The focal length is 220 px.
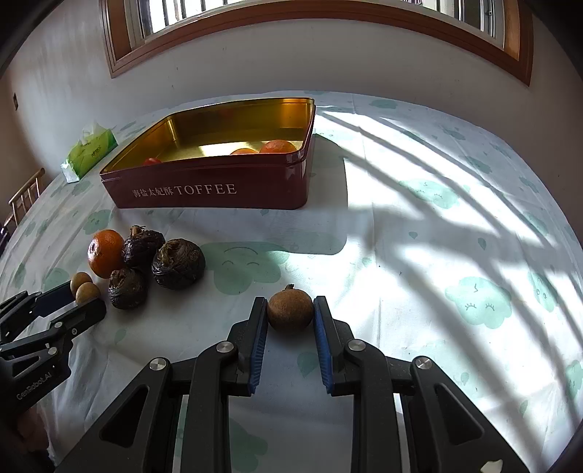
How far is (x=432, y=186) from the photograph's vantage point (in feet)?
0.650

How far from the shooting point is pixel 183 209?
0.194 m

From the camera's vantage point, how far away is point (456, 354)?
9.8 centimetres

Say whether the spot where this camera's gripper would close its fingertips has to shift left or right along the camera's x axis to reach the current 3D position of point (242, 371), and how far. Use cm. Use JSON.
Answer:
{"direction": "left", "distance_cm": 1.8}

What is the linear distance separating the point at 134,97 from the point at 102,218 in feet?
2.652

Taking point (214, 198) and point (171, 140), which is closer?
point (214, 198)

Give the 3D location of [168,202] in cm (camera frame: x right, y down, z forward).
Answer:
(-11.9, -4.3, 19.3)

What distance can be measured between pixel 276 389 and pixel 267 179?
0.140m

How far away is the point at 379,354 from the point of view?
71 mm

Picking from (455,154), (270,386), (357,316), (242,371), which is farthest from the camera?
(455,154)

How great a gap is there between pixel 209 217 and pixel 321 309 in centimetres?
12.9

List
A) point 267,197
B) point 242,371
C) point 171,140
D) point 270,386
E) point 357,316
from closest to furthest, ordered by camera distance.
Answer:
1. point 242,371
2. point 270,386
3. point 357,316
4. point 267,197
5. point 171,140

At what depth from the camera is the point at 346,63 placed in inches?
17.56

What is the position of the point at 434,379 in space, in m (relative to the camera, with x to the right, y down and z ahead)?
(0.049, 0.045, 0.055)

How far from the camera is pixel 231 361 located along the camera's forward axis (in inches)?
2.86

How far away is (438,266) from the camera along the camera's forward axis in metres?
0.139

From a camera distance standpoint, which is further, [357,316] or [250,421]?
[357,316]

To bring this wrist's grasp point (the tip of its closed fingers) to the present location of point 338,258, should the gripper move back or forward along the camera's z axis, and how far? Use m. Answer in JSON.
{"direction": "forward", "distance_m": 0.020}

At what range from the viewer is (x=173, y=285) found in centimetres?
12.9

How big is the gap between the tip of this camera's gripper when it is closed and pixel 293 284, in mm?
16

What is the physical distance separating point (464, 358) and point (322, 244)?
12.8 centimetres

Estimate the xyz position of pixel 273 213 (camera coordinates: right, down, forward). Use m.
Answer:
(-0.014, -0.027, 0.181)

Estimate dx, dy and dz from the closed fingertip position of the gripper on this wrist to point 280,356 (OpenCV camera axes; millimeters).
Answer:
(-7, 23, -18)

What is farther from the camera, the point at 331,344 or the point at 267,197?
the point at 267,197

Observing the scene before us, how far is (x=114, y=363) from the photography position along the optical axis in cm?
10.3

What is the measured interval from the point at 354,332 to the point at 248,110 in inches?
12.12

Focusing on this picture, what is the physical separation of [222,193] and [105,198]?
212mm
